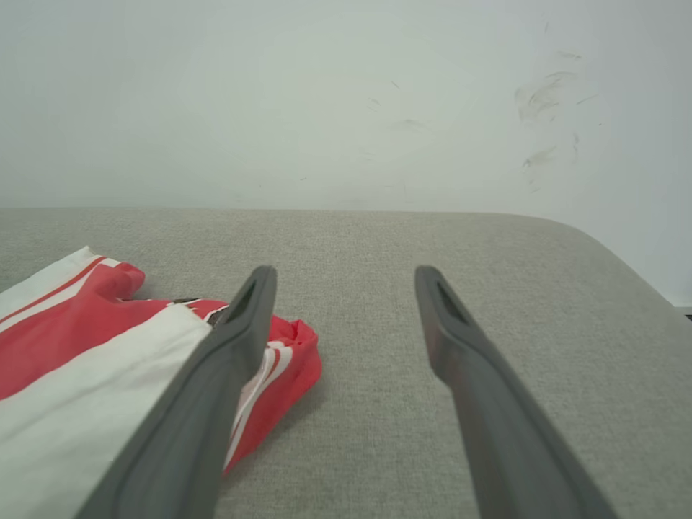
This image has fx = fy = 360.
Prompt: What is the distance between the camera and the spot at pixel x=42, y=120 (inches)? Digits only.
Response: 19.8

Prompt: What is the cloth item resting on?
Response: It is lying on a flat grey surface.

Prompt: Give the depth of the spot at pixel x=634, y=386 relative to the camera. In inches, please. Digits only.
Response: 8.5

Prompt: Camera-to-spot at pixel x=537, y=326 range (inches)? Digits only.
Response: 10.1

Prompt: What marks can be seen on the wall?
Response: There are faint grey smudges and scuffs, mostly toward the right side.

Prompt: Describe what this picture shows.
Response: A gripper's two grey fingers reach over a grey surface with a red and white piece of fabric on the left and a pale wall behind.

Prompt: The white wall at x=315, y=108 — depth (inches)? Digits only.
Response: 19.8

